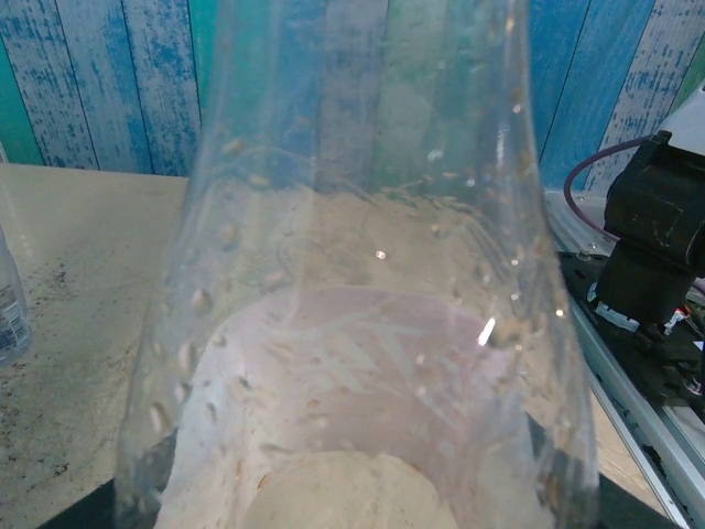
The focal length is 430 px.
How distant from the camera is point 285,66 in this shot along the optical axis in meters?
0.495

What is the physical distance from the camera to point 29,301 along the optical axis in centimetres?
33.9

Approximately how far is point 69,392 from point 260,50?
414 mm

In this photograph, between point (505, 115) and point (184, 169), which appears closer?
point (505, 115)

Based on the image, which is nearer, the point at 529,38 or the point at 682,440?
the point at 682,440

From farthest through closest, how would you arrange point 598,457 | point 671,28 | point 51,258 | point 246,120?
point 671,28, point 246,120, point 51,258, point 598,457

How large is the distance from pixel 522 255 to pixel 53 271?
45.3 centimetres

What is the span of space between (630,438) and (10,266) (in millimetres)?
417

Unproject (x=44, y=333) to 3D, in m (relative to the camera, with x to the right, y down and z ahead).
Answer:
(-0.227, 0.050, 0.311)

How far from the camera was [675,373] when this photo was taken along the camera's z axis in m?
0.324

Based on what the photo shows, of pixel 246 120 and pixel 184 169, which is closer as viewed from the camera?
pixel 246 120

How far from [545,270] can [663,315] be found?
0.116 meters

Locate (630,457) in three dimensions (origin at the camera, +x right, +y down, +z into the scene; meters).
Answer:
(0.173, 0.121, 0.266)

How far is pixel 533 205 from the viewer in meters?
0.543

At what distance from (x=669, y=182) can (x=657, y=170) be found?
1.3cm

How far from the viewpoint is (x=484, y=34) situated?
532 mm

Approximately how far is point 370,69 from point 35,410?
1.502 ft

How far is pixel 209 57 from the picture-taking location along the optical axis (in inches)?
21.63

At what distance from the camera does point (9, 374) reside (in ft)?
0.910

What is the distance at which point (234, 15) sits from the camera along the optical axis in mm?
519

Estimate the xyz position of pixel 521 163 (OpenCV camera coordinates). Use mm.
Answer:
(223, -135, 572)

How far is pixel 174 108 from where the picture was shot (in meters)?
0.584

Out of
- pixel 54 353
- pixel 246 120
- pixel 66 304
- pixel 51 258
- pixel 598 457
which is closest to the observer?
pixel 598 457
